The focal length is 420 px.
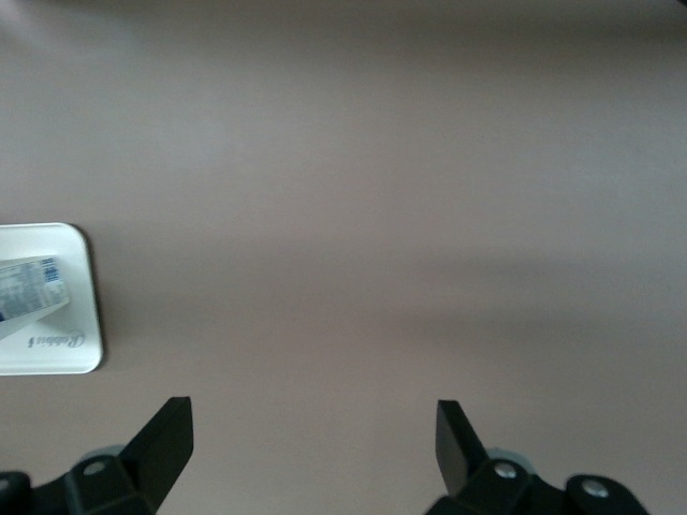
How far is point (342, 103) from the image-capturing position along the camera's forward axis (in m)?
0.524

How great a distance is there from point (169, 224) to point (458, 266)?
1.298ft

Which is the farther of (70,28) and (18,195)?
(18,195)

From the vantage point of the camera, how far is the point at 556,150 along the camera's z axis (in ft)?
1.705

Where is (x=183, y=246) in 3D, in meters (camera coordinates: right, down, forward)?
(-0.224, -0.018, 0.569)

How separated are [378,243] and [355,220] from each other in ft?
0.139

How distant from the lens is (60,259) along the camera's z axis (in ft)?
1.901

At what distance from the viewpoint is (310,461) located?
2.025 feet

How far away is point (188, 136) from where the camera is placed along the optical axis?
1.778ft

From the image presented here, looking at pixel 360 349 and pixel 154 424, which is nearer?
pixel 154 424

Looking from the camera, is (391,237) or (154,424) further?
(391,237)

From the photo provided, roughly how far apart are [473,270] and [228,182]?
0.346 m

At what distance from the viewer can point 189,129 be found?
54.0 centimetres

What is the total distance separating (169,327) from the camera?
59.1 cm

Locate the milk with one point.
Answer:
[26, 290]

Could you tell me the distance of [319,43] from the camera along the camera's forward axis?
0.513 metres

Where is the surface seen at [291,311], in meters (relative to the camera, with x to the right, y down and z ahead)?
(-0.076, 0.073, 0.577)

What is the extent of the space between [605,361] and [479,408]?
18.3cm
